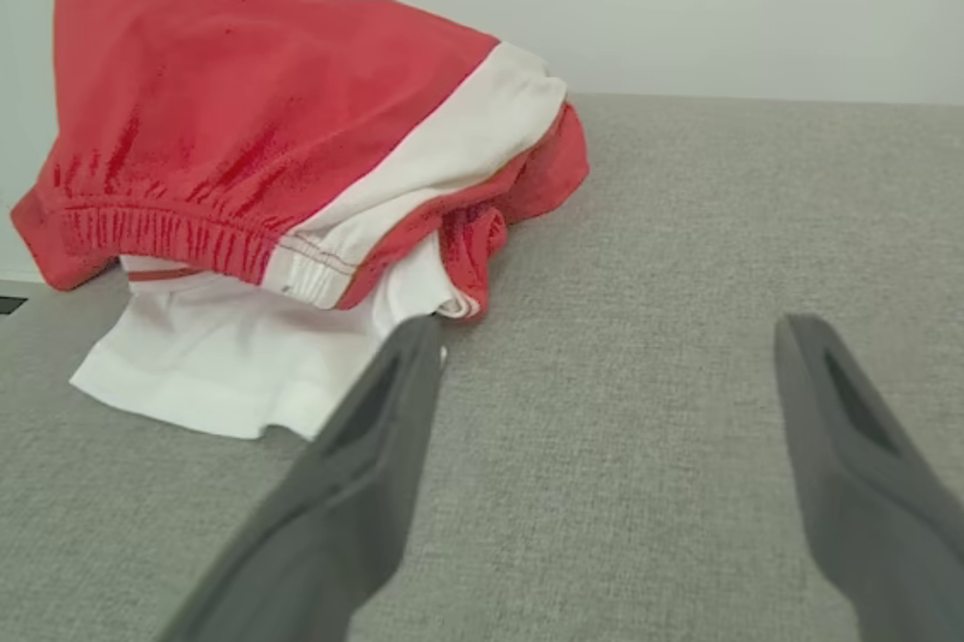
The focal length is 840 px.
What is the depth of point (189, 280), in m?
0.290
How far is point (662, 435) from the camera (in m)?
0.251
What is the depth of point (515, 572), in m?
0.220
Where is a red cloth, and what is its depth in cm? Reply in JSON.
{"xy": [301, 126], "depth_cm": 27.2}
